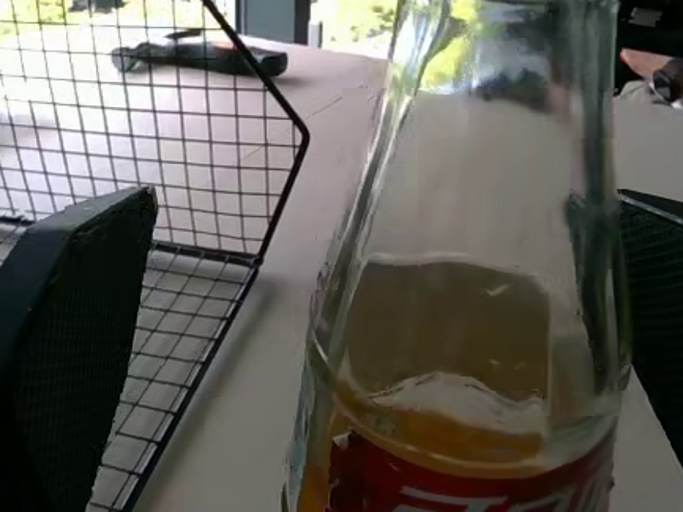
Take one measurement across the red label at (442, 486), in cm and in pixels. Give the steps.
Real size ≈ 4.0 cm
Edges: (328, 486), (611, 486)
Size in pixels = 611 - 328 = 283 px
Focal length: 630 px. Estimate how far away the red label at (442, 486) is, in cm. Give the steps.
Distance = focal length * real size / size in pixels = 630 * 4.0 / 283 = 8.9 cm
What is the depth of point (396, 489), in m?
0.089
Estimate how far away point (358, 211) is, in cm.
9.2
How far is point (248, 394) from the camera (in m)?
0.229
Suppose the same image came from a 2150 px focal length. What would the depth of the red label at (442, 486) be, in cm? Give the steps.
Distance = focal length * real size / size in pixels = 2150 * 4.0 / 283 = 30.4 cm
